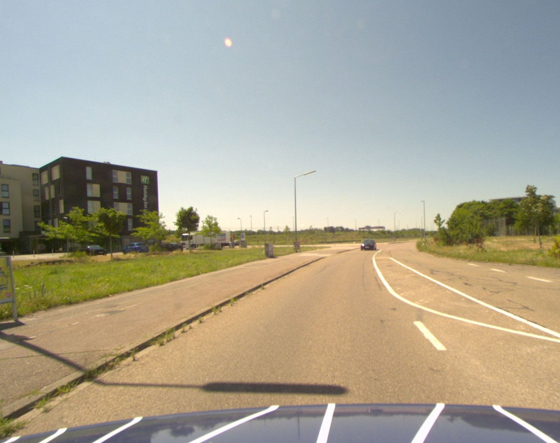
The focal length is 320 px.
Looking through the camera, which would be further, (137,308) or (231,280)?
(231,280)

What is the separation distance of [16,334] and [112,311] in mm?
1896

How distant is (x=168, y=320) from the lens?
696 centimetres

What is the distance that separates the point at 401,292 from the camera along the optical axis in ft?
31.6

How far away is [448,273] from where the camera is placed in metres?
14.4

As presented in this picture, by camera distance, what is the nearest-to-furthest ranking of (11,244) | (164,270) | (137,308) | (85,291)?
(137,308) → (85,291) → (164,270) → (11,244)

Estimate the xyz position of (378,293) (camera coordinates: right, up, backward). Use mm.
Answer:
(3181, -2286, -9718)

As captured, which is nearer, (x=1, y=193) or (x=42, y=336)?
(x=42, y=336)

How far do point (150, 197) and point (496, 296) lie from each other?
70235 mm

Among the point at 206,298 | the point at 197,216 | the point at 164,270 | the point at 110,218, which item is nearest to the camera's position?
the point at 206,298

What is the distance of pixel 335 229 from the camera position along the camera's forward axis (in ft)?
195

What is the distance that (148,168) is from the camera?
71436 mm

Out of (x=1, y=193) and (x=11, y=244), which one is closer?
(x=1, y=193)

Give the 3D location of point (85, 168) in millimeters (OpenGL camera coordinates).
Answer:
(-32958, 8888, -63491)

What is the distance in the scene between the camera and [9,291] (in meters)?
7.08

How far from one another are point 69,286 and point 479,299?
45.3 ft

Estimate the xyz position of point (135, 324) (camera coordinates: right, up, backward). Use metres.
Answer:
(-2.77, -2.05, -6.81)

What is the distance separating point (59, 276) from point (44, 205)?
62752 millimetres

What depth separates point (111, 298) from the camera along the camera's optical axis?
993cm

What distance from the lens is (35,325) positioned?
727cm

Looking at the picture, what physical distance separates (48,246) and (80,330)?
2699 inches

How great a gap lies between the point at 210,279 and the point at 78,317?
6569 millimetres

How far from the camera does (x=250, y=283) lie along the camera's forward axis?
1204 centimetres
